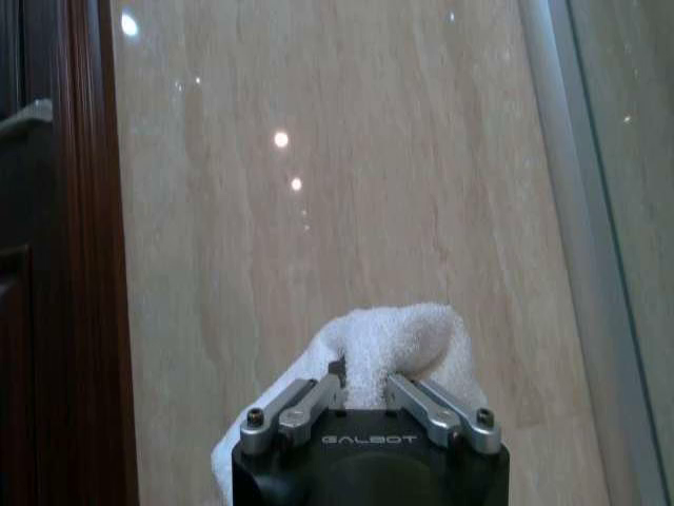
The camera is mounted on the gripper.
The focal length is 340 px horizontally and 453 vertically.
<question>Any idea how far point (498, 60) is from the towel at (399, 338)?
[1] 36.9 cm
[2] 17.1 cm</question>
<answer>1</answer>
<question>Which of the towel at (399, 338) and point (309, 98) is the camera farther from?
[1] point (309, 98)
[2] the towel at (399, 338)</question>
<answer>1</answer>
<question>depth of point (508, 190)
[1] 41.2 cm
[2] 19.6 cm</question>
<answer>1</answer>
<question>Not the pixel distance, the real one: how far is point (43, 124) from point (495, 268)?
[1] 60.9 cm
[2] 28.6 cm
[3] 275.1 cm
[4] 129.4 cm</question>
<answer>1</answer>
<question>Are the camera and point (462, 88) separated by more than 30 cm?
[1] Yes
[2] No</question>
<answer>1</answer>
